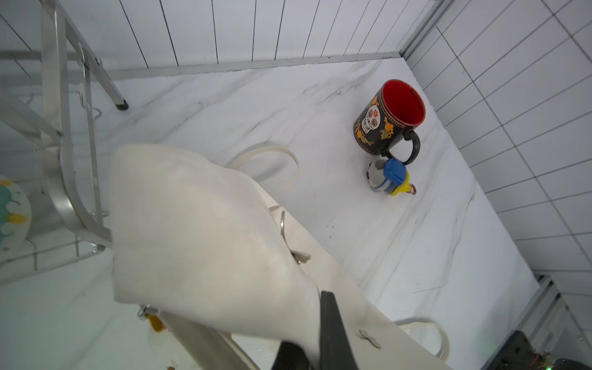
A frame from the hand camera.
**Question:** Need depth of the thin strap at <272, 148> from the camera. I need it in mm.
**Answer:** roughly 394mm

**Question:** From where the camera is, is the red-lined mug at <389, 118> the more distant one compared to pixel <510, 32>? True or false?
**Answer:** false

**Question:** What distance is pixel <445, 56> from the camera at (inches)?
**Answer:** roughly 23.0in

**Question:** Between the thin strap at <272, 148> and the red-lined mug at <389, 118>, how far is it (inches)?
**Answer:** roughly 8.8in

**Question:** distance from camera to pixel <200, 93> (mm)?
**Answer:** roughly 380mm

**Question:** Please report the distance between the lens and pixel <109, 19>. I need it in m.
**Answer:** roughly 0.295m

